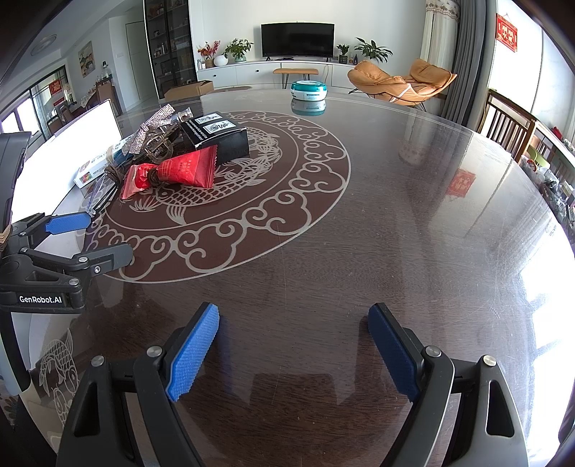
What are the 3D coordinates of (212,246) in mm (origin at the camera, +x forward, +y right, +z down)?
(155, -57, 1)

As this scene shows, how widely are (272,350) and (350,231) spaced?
0.101 meters

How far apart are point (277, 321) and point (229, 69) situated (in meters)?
3.144

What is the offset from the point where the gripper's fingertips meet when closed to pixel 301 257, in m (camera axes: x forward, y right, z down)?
(0.019, 0.006, -0.028)

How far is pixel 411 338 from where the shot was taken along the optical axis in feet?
0.272

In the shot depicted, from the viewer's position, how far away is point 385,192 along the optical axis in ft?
0.629

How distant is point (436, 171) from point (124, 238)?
0.354 m

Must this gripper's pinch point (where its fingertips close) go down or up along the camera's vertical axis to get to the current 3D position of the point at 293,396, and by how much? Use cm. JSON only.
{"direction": "down", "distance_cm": 4.2}

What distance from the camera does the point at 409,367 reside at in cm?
6.5

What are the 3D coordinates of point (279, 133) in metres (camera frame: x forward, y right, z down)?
(0.270, -0.015, -0.150)

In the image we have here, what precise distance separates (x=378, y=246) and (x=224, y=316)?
0.379ft

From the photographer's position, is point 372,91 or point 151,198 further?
point 372,91

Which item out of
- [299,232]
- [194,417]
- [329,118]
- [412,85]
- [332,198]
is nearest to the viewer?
[194,417]

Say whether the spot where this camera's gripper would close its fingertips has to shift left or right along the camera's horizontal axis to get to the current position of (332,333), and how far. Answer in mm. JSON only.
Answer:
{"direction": "right", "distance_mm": 23}

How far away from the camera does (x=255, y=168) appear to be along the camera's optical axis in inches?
8.48

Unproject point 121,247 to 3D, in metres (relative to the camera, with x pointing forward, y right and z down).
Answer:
(0.127, -0.125, 0.002)

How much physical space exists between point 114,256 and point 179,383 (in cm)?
11.1

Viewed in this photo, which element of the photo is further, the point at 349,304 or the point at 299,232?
the point at 299,232

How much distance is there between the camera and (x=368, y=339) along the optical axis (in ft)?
0.369

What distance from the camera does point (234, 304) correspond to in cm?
12.8

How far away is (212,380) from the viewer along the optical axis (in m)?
0.099

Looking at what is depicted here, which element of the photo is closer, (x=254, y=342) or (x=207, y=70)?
(x=254, y=342)

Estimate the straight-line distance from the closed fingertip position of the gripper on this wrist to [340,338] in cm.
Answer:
3.5

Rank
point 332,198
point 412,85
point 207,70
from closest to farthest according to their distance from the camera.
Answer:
point 332,198
point 412,85
point 207,70

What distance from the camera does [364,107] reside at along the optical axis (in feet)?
1.194

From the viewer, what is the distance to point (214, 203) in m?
0.183

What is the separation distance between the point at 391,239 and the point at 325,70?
2.731 meters
